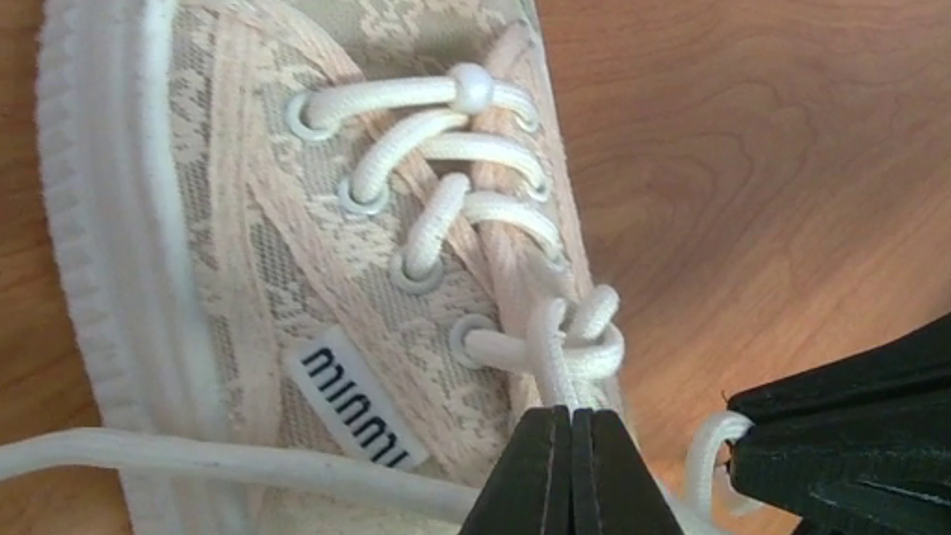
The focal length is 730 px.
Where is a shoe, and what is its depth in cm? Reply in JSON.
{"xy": [320, 253], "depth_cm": 11.5}
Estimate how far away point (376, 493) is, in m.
0.10
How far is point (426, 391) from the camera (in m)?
0.11
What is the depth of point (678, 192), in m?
0.27
